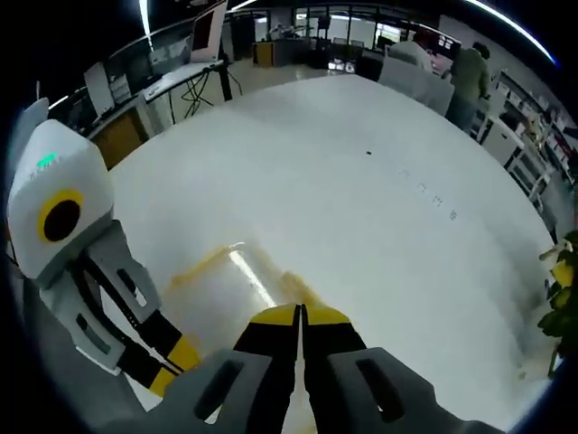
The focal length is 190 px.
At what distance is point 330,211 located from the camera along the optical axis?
27.2cm

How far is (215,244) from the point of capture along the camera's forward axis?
0.242m

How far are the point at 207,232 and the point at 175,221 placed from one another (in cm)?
6.8

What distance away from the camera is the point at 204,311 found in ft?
0.633

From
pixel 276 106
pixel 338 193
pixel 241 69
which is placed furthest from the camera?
pixel 241 69

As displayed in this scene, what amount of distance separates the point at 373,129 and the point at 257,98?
38.1 cm

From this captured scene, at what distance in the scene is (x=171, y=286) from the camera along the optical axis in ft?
0.678

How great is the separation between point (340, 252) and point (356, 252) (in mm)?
22

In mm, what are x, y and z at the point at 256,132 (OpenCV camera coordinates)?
(-90, -198, 394)

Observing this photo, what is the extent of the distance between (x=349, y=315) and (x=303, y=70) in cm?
457.5

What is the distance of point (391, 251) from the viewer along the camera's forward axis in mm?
236

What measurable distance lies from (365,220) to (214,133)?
394 mm

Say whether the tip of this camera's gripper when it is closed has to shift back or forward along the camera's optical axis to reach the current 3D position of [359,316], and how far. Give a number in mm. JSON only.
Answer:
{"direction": "forward", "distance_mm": 64}

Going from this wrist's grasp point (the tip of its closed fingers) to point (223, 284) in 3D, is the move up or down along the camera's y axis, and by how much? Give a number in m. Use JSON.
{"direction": "down", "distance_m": 0.023}

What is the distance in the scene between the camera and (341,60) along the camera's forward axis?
319.5 cm

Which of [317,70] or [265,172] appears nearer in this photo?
[265,172]

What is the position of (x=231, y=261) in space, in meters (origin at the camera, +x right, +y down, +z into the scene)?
(-0.083, 0.053, 0.230)

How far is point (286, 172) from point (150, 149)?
424mm

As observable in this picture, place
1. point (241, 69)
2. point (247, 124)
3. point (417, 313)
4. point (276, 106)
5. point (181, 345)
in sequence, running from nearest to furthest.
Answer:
1. point (181, 345)
2. point (417, 313)
3. point (247, 124)
4. point (276, 106)
5. point (241, 69)

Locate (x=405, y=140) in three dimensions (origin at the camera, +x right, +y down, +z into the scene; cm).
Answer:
(27.3, -19.9, 39.3)

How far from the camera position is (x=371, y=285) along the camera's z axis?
21.2 cm

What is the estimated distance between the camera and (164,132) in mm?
446

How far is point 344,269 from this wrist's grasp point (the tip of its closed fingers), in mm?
108

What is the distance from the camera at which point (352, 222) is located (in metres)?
0.261

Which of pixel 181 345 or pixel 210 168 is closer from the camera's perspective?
pixel 181 345

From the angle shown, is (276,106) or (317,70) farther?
(317,70)

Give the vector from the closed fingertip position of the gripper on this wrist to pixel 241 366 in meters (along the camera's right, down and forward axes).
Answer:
(-0.029, -0.008, -0.080)
